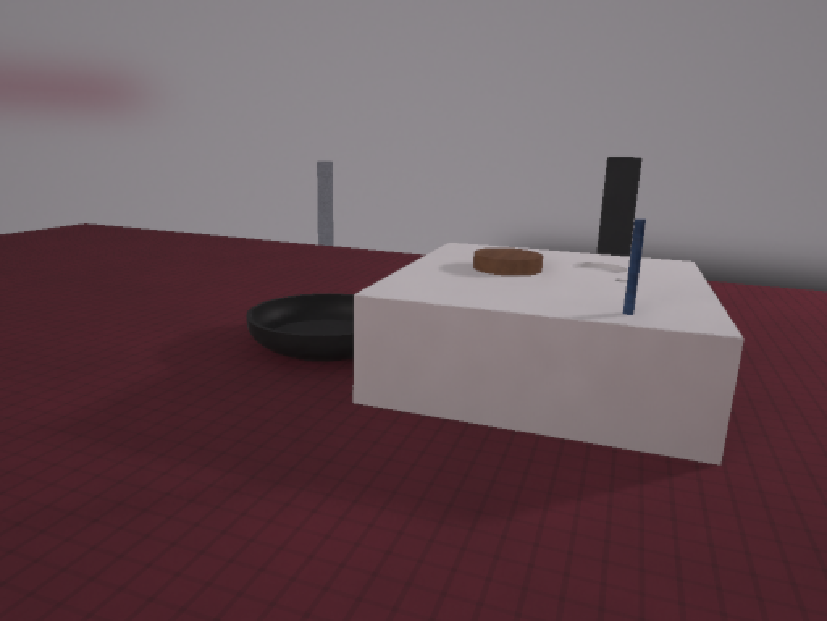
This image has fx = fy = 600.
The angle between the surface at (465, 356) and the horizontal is 90 deg.
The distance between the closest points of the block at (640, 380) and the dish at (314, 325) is 0.4 cm.
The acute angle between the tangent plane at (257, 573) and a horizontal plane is 0 deg.
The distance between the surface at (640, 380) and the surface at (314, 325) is 23.8 cm.
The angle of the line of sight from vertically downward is 74 deg.
